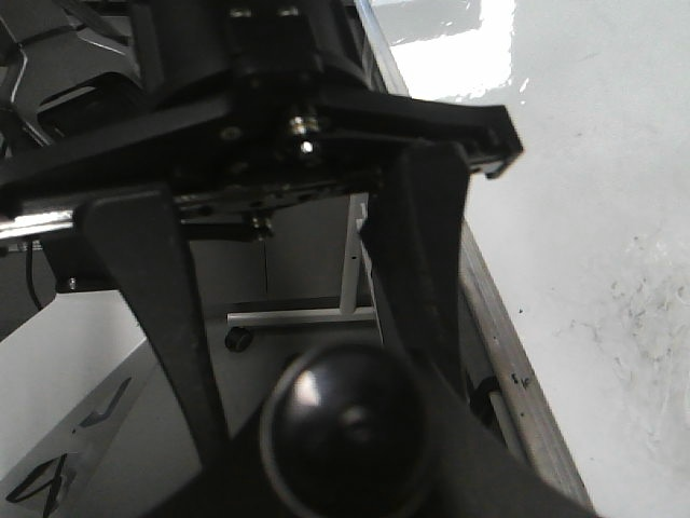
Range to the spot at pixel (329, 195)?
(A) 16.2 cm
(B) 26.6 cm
(A) 16.2 cm
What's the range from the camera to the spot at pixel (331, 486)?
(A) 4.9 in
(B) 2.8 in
(B) 2.8 in
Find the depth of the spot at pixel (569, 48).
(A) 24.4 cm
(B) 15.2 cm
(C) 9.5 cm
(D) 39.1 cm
(D) 39.1 cm
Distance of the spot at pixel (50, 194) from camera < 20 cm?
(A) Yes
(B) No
(A) Yes
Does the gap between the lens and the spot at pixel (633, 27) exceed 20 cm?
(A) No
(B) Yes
(B) Yes
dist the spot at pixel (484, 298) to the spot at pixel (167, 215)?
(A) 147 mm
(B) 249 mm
(B) 249 mm
